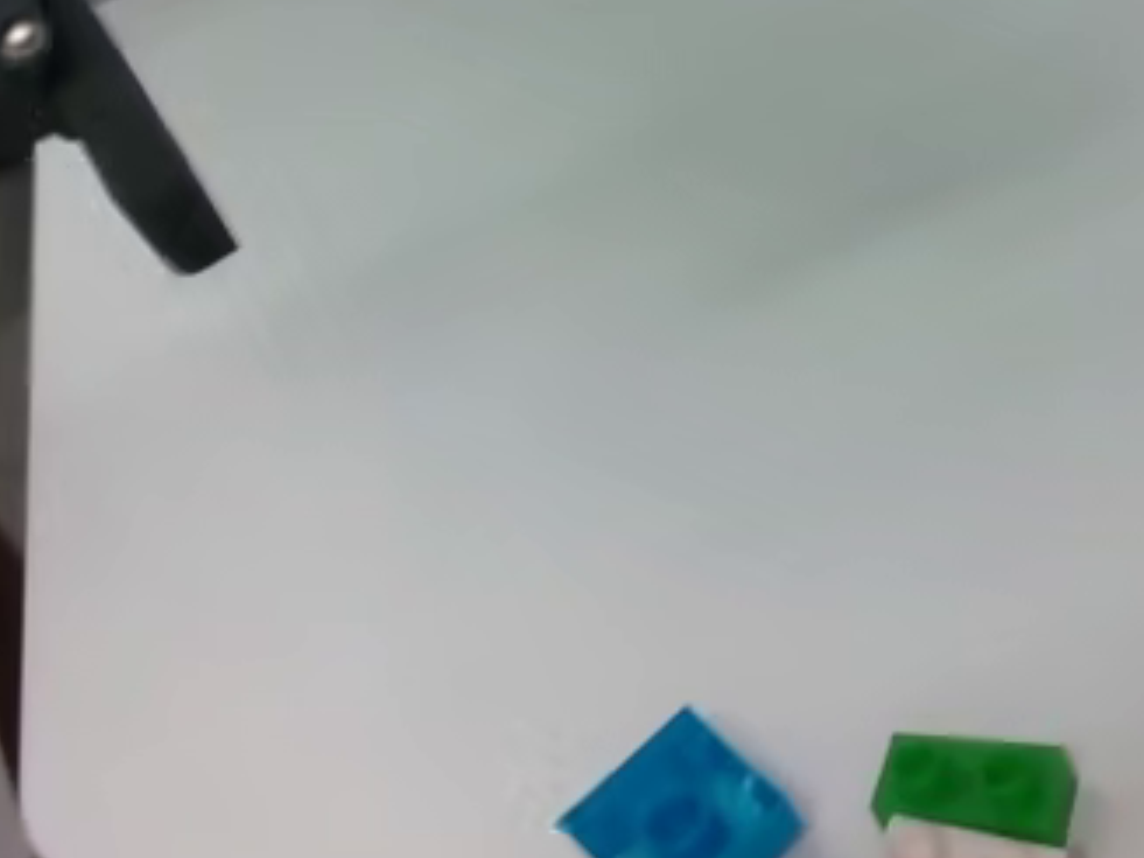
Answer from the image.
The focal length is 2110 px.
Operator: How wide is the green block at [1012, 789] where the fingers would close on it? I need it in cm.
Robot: 1.4 centimetres.
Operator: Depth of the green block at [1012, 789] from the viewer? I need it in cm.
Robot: 34.8 centimetres.
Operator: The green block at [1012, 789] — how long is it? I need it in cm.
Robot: 3.4 centimetres.
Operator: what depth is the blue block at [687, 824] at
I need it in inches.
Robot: 14.5 inches.
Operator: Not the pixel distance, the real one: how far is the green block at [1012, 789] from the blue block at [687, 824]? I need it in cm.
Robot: 5.7 centimetres.
